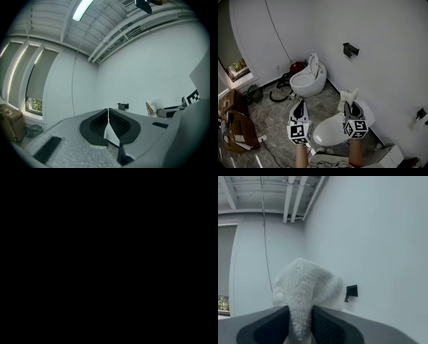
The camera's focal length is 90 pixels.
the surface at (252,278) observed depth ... 122.4 cm
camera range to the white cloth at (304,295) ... 10.0 cm
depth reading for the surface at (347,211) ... 79.8 cm
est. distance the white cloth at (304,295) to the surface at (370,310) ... 69.5 cm
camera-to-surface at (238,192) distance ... 96.6 cm
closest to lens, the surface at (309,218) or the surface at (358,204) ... the surface at (358,204)
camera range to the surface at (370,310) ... 58.5 cm
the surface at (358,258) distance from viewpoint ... 71.8 cm
